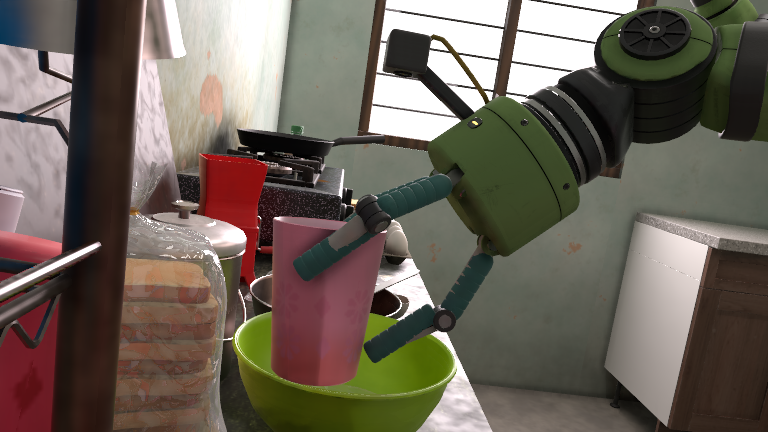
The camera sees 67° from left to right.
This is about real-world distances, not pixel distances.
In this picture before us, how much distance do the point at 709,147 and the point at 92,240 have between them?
2814mm

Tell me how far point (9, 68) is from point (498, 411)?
2280 mm

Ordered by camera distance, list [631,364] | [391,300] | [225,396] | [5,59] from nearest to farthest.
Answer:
[5,59] < [225,396] < [391,300] < [631,364]

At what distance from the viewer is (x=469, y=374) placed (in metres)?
2.622

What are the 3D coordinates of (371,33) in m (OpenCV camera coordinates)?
(-0.051, -0.745, 2.382)

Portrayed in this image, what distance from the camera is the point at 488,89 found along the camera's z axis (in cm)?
247.2

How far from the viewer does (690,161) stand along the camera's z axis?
99.46 inches

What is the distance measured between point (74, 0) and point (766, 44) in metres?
0.323

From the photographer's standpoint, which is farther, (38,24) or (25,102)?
(25,102)

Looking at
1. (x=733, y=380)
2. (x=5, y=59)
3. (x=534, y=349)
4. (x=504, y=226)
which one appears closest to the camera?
(x=504, y=226)

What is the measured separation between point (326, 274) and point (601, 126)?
173 mm

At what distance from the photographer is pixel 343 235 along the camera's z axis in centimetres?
30.3

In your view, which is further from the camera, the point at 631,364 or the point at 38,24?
the point at 631,364

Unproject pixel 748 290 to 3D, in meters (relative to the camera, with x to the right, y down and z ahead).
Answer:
(1.276, 0.261, 2.043)

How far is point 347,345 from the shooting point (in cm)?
33.2

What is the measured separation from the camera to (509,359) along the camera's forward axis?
2622mm

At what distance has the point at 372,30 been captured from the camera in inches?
93.72

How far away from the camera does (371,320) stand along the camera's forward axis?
1.841 feet

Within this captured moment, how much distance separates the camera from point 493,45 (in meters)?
2.481

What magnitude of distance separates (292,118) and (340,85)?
23.9cm

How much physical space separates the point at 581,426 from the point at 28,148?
237.4cm

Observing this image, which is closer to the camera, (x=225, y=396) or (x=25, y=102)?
(x=25, y=102)

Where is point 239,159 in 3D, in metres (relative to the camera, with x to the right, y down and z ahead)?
(-0.219, -0.086, 0.885)
